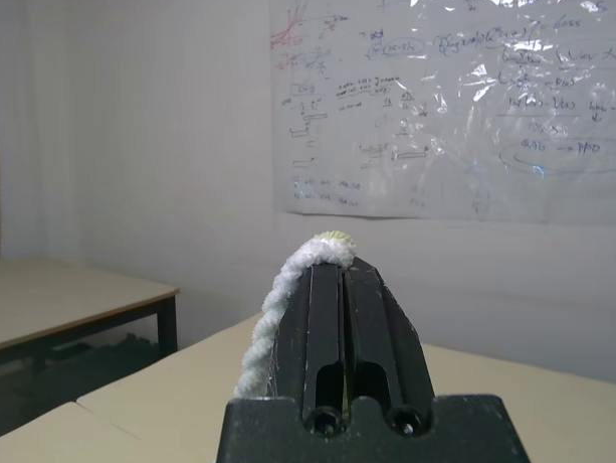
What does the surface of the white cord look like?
Twisted, like braided strands

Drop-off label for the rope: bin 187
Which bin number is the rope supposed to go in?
Bin 187

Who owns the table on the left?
I can't tell from the photo who owns that table.

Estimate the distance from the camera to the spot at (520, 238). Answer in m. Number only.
1.108

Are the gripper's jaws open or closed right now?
The gripper looks closed, with its black jaws pressed together at the tip.

